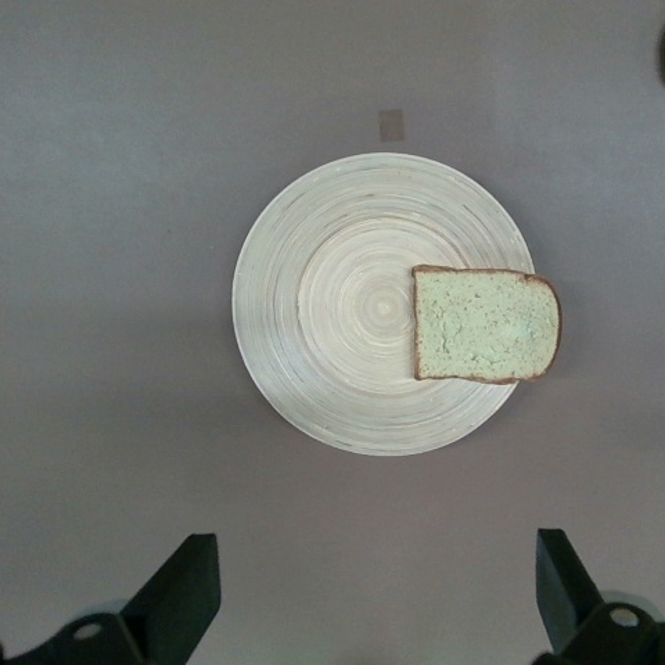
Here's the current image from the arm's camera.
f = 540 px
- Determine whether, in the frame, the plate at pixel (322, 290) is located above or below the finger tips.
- above
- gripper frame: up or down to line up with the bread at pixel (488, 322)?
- up
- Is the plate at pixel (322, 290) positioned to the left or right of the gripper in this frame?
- left
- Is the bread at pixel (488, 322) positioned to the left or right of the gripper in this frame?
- right
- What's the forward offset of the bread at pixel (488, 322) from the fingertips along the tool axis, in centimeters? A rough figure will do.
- about 36 centimeters
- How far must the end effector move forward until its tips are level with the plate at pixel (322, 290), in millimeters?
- about 397 millimeters
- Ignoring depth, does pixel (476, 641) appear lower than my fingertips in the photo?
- yes
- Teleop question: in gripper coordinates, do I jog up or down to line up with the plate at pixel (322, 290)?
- up
